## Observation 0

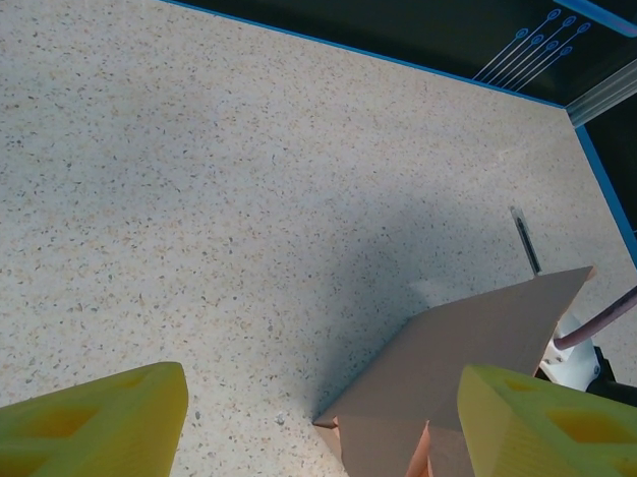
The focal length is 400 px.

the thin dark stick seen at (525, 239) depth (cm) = 53.9
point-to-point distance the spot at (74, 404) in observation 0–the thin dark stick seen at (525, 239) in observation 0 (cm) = 57.2
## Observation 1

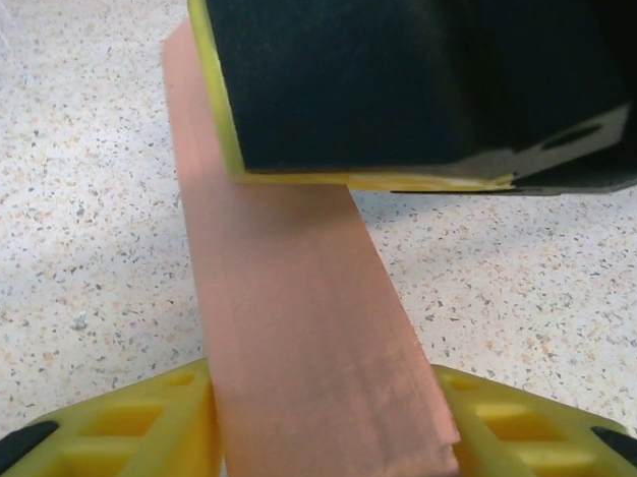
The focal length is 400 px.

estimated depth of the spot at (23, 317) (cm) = 19.0
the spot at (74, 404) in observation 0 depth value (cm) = 7.0
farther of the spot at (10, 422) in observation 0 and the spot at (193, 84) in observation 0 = spot at (193, 84) in observation 0
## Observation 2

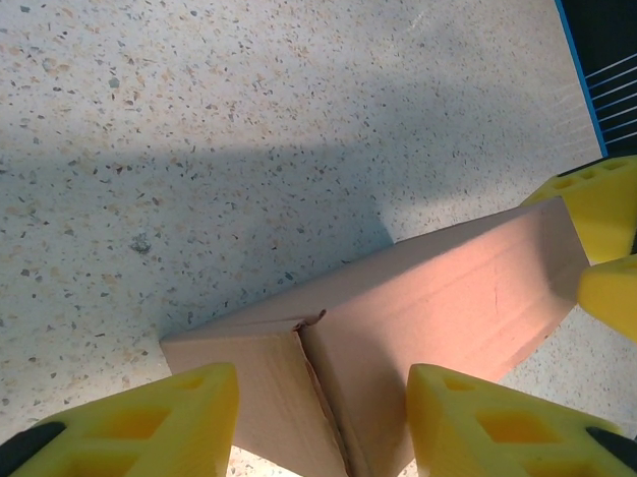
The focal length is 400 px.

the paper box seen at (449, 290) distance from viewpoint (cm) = 11.2
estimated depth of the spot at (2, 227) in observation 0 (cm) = 27.3
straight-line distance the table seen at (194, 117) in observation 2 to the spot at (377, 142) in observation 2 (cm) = 12.6
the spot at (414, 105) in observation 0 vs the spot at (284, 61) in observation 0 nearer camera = spot at (284, 61) in observation 0
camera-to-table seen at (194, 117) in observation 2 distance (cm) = 19.0
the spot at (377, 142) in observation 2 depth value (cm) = 26.8
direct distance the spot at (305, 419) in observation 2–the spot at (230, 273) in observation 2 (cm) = 10.4
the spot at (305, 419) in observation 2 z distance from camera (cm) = 9.1
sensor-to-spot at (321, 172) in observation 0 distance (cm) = 42.0
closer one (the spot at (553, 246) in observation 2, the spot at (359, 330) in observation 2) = spot at (359, 330) in observation 2
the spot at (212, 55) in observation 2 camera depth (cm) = 20.3
